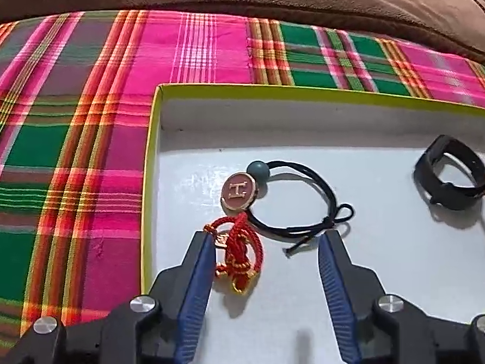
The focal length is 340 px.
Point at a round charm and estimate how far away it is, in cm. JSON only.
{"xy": [241, 189], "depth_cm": 17.3}
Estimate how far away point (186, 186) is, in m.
0.178
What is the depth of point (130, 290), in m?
0.135
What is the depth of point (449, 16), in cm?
70.1
